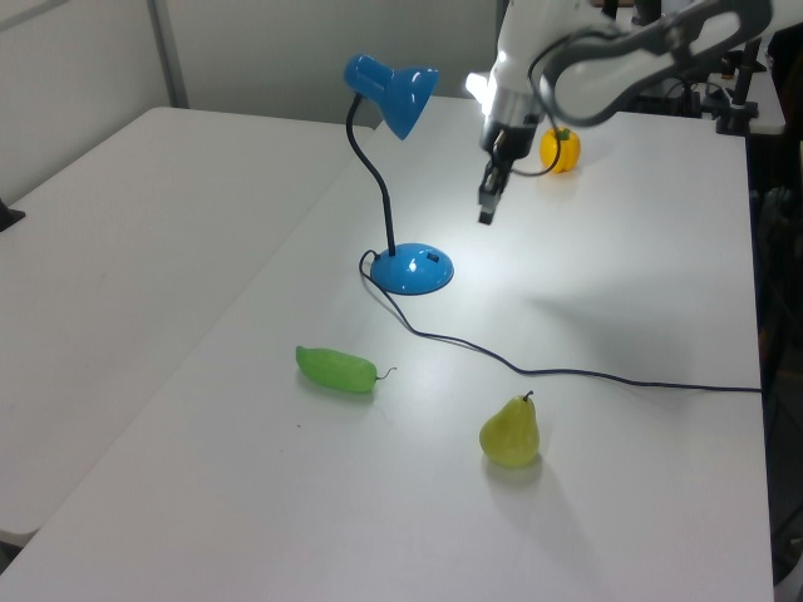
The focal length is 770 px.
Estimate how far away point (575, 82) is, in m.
0.879
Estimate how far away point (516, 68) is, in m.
0.983
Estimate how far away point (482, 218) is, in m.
1.154
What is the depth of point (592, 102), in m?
0.885
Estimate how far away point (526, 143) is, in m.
1.056
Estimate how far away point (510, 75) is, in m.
0.992
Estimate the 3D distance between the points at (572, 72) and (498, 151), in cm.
20.0
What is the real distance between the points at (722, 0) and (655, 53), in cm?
8.2
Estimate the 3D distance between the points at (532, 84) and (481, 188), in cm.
16.0
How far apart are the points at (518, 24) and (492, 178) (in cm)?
21.3
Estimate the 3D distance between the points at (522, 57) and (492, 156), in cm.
14.8
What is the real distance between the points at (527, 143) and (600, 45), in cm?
20.5
